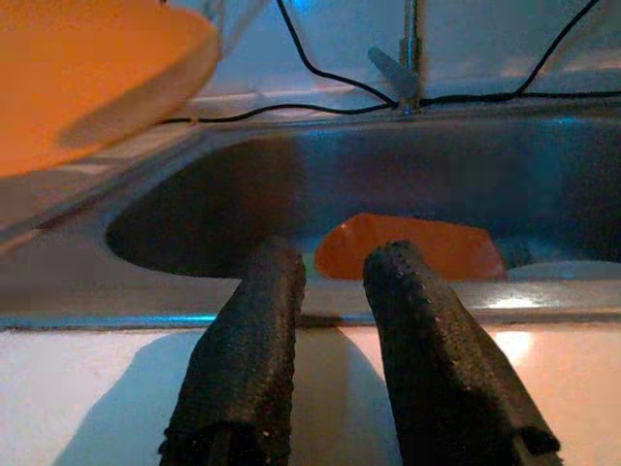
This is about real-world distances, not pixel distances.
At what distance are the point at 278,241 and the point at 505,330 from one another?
0.077m

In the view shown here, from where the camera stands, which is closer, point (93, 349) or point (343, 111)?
point (93, 349)

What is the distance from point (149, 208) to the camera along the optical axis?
29.4 cm

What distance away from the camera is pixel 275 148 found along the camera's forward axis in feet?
1.577

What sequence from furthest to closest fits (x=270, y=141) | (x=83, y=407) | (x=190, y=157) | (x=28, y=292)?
(x=270, y=141) → (x=190, y=157) → (x=28, y=292) → (x=83, y=407)

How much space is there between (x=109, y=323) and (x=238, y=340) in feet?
0.312

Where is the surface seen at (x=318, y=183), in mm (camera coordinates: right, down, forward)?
(9, -56, 498)

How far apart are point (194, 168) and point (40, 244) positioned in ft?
0.661

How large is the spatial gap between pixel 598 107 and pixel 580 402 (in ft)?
1.592

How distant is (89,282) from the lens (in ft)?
0.523

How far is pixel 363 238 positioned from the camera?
1.520ft

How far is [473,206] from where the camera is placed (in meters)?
0.489

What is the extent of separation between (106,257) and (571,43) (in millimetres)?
594

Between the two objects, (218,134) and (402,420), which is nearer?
(402,420)

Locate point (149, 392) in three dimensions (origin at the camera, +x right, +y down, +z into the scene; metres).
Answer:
(-0.046, 0.047, 0.109)

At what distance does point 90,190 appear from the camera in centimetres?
28.5

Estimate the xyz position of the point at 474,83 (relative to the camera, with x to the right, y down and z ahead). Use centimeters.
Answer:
(22.4, -19.6, 53.1)

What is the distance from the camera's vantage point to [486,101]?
1.730 feet

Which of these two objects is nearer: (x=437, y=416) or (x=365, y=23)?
(x=437, y=416)

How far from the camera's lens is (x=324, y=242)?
44.9 centimetres

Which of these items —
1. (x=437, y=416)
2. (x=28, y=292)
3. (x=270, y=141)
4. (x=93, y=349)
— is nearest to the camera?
(x=437, y=416)

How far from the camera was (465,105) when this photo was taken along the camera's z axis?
523 millimetres

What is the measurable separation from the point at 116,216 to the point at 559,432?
245mm
